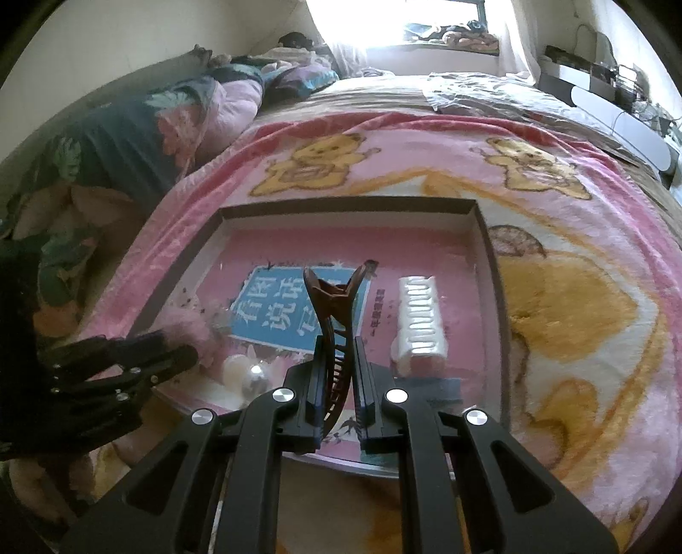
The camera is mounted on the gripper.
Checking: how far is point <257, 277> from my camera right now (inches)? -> Looks like 10.0 inches.
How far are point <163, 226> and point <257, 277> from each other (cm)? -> Roughly 29.1 centimeters in a straight line.
